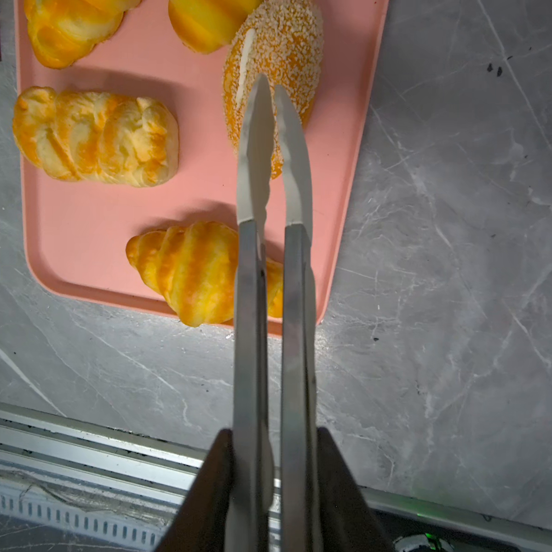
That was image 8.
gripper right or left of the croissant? right
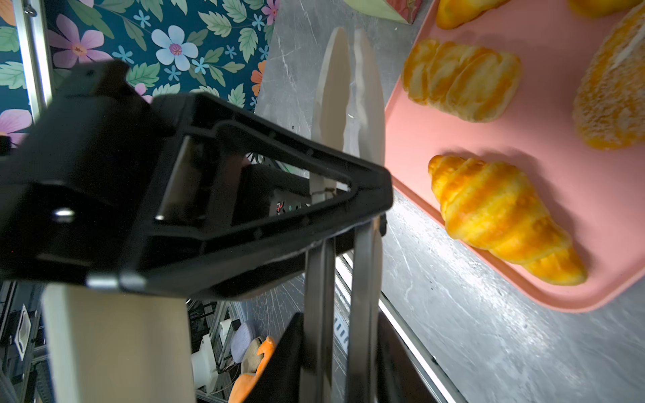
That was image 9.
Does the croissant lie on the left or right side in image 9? right
